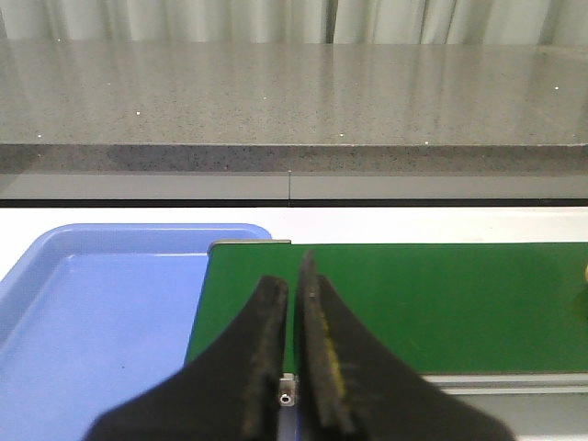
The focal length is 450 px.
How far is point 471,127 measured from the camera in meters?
0.64

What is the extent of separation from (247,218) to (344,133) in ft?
0.57

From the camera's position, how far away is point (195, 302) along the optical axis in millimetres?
455

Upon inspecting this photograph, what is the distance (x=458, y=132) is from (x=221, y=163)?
32.7cm

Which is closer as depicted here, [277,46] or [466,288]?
[466,288]

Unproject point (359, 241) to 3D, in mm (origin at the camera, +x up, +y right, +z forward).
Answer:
(-51, 81, 560)

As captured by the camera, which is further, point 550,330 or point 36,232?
point 36,232

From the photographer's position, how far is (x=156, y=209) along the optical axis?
617 millimetres

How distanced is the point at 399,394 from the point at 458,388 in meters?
0.29

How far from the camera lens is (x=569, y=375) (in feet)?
1.02

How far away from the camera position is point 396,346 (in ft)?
1.07

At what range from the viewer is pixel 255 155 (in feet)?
1.92

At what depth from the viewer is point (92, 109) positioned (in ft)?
2.22

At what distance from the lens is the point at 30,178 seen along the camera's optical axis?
59.8 centimetres

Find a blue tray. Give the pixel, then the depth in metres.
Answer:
(93, 322), 0.432 metres

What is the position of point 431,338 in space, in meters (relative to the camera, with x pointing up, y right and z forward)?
(-0.102, 0.101, 0.334)

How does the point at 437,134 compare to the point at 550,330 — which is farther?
the point at 437,134

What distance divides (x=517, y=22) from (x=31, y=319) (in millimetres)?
1166
